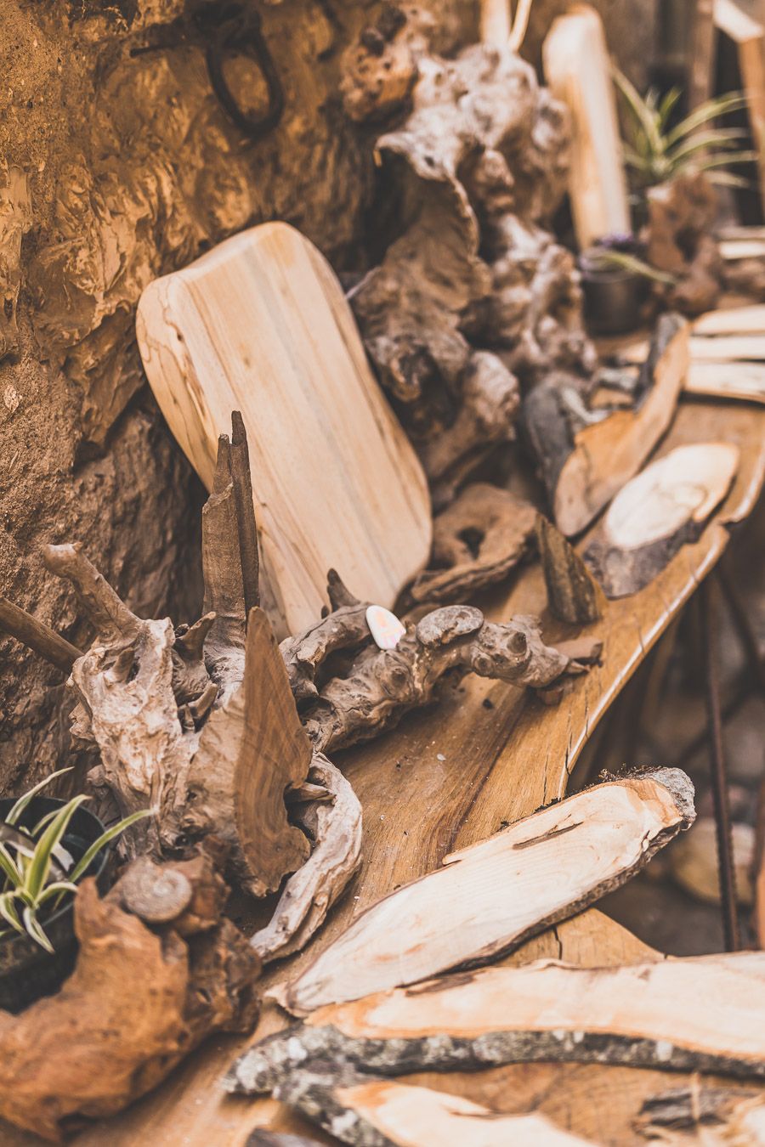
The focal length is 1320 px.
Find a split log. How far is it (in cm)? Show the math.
Location: (199, 700)
Edges: (233, 418), (253, 892)
Apparent size = sqrt((253 - 233)**2 + (892 - 418)**2) = 474 px
Real size ~ 29.4 cm
Depth = focal length * real size / apparent size = 1320 * 29.4 / 474 = 81.9 cm
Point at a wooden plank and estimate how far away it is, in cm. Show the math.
Location: (291, 415)
Edges: (209, 254), (384, 605)
Apparent size = sqrt((384 - 209)**2 + (605 - 254)**2) = 392 px
Real size ~ 30.8 cm
Depth = focal length * real size / apparent size = 1320 * 30.8 / 392 = 103.7 cm
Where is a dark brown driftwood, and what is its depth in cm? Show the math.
Location: (472, 259)
Edges: (444, 504), (485, 46)
Apparent size = sqrt((485 - 444)**2 + (504 - 46)**2) = 460 px
Real size ~ 40.9 cm
Depth = focal length * real size / apparent size = 1320 * 40.9 / 460 = 117.4 cm
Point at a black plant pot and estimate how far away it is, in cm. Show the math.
Location: (611, 297)
Edges: (585, 254), (629, 330)
Apparent size = sqrt((629 - 585)**2 + (330 - 254)**2) = 88 px
Real size ~ 9.8 cm
Depth = focal length * real size / apparent size = 1320 * 9.8 / 88 = 147.0 cm
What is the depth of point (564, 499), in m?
1.157
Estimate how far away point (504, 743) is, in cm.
93.8
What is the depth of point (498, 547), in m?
1.093
